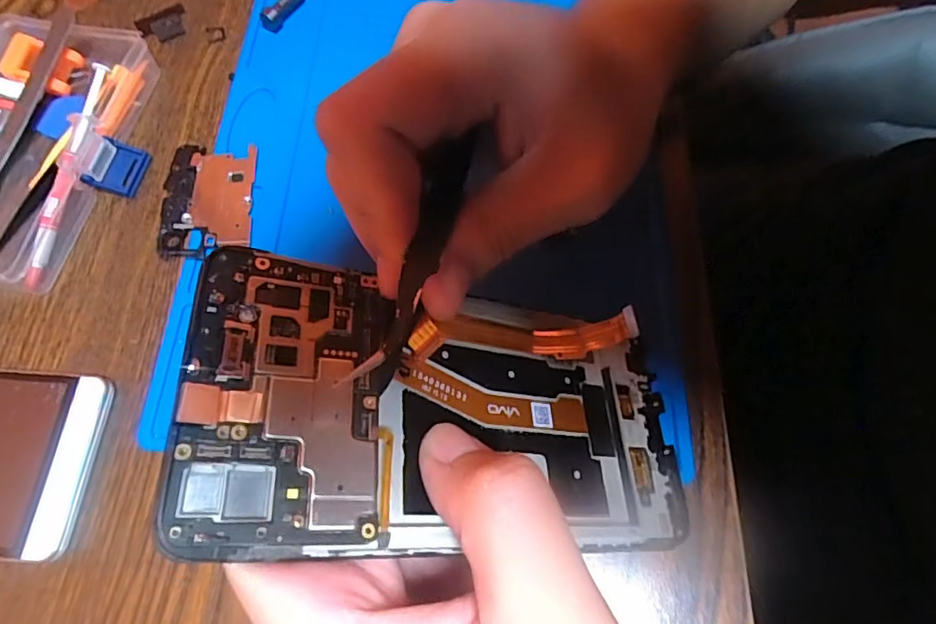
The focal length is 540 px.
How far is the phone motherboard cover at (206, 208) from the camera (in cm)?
27.3
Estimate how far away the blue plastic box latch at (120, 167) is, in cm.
27.9
